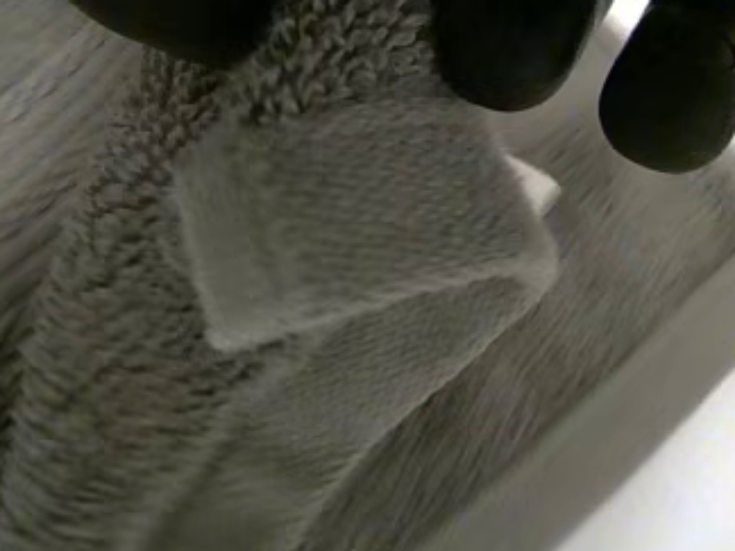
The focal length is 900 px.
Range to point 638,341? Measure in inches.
Around 8.3 inches.
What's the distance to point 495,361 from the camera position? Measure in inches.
Around 7.7 inches.
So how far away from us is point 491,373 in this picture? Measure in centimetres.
Around 19.3 centimetres.
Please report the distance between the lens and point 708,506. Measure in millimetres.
Around 202 millimetres.
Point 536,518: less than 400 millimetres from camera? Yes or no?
Yes.
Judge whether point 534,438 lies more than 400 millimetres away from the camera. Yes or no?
No.
